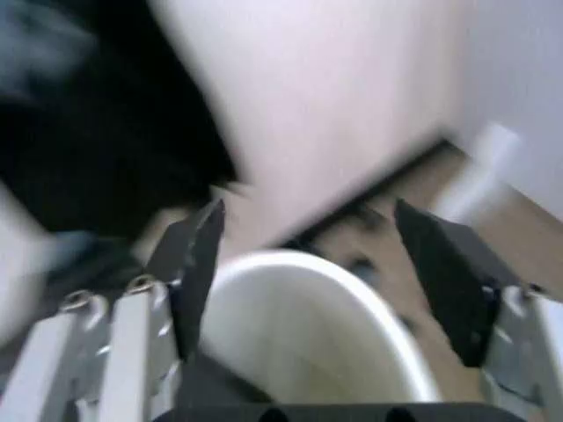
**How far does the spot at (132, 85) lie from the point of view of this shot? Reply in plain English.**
Estimated at 34.7 cm.

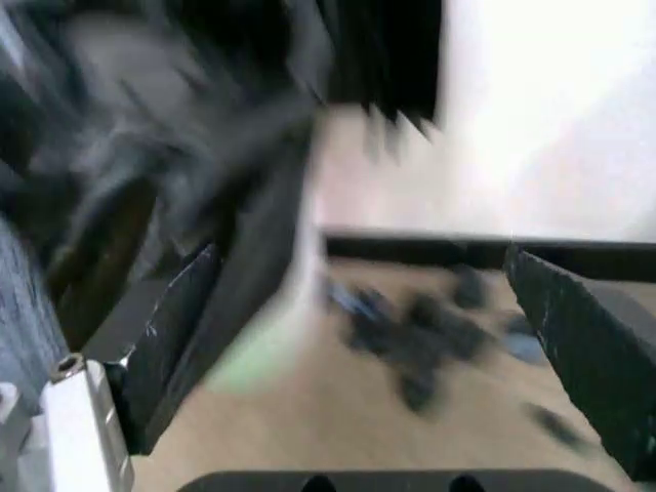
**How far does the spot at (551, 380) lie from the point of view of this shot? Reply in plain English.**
Estimated at 40.6 cm.

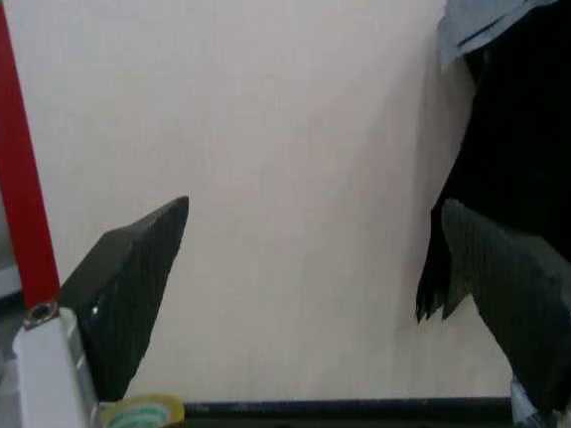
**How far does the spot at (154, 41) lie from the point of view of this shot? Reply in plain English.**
Estimated at 35.3 cm.

